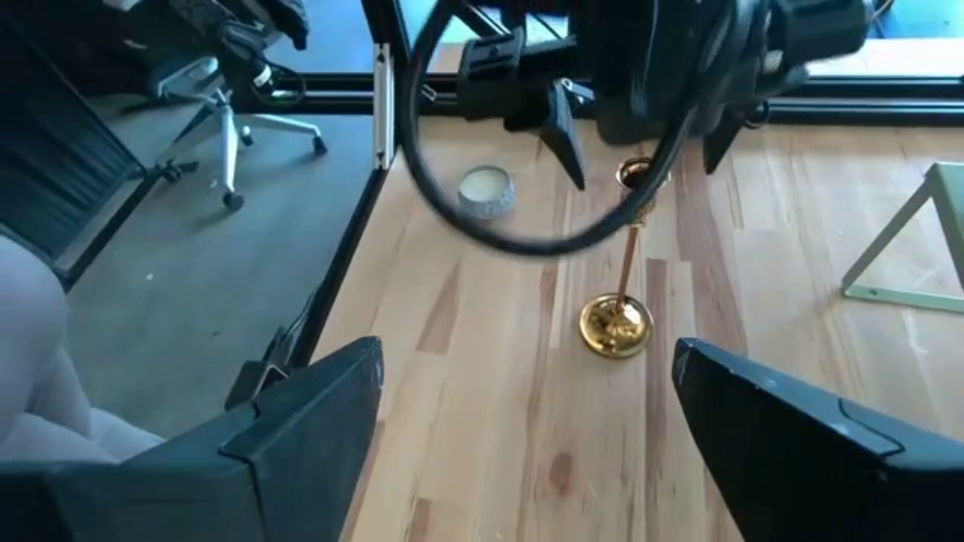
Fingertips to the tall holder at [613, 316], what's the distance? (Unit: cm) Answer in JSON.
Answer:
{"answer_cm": 35.5}
